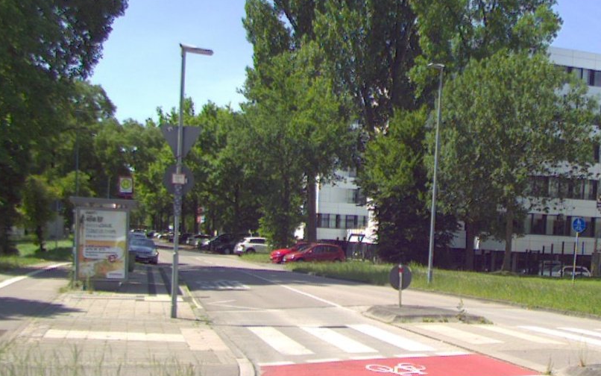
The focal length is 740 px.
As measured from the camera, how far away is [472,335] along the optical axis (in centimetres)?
1255

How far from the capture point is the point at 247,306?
1817 centimetres

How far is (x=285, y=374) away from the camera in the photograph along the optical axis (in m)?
8.90

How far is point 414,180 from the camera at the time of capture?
164 ft

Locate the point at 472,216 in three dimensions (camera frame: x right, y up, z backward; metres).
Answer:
(12.28, -1.92, -51.91)

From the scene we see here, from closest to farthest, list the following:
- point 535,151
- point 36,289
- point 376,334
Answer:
point 376,334
point 36,289
point 535,151

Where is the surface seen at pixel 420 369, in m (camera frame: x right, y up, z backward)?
(1.53, -2.20, -9.10)

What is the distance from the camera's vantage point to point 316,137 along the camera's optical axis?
52122mm

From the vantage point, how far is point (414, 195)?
164 feet

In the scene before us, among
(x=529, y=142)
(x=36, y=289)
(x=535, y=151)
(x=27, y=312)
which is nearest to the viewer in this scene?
(x=27, y=312)

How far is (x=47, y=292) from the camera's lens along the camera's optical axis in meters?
18.2

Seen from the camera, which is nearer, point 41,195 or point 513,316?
point 513,316

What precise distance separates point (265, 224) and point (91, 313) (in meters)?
40.9

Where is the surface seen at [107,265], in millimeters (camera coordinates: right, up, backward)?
(-5032, -1990, -19806)

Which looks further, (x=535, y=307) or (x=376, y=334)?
(x=535, y=307)

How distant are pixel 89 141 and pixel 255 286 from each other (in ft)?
188

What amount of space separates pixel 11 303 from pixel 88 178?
228ft

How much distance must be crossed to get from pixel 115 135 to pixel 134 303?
198 ft

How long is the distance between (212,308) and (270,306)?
148 centimetres

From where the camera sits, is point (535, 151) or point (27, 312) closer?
point (27, 312)

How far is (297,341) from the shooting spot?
1193 cm

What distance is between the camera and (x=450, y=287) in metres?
27.4

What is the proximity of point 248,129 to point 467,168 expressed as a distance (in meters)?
17.7
